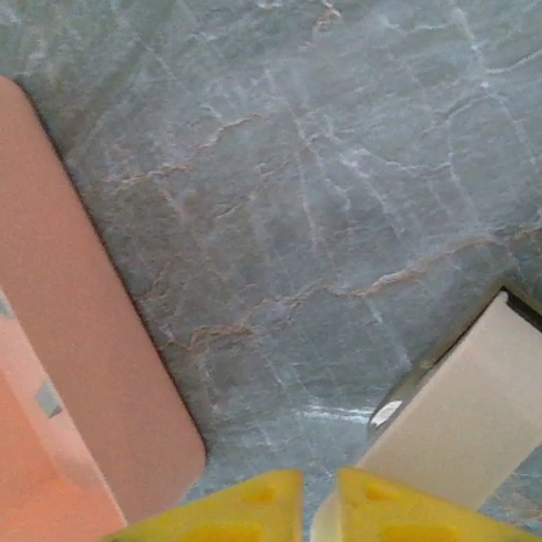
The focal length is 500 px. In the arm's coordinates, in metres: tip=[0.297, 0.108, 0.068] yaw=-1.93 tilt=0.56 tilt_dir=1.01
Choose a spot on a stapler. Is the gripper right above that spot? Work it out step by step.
Stapler: pixel (483, 397)
Going straight down, the gripper lands at: (417, 381)
Offset right in the image ≈ 0.022 m
Offset up in the image ≈ 0.017 m (measured in the arm's xy plane; from this camera angle, the point appears below the landing spot)
Image right, in the arm's axes = (cos(yaw), sin(yaw)) = (cos(-1.93), sin(-1.93)) = (-0.352, -0.936)
Image up, in the arm's axes = (-sin(yaw), cos(yaw)) = (0.936, -0.352)
Move = offset right * image right + offset up * image up = 0.022 * (-0.352, -0.936) + 0.017 * (0.936, -0.352) = (0.008, -0.027) m
Goal = tip + move = (0.297, 0.108) + (0.008, -0.027) = (0.305, 0.081) m
Distance to move = sqrt(0.008^2 + (-0.027)^2) = 0.028 m
Lined up (within 0.02 m)? 0.028 >= 0.02, so no
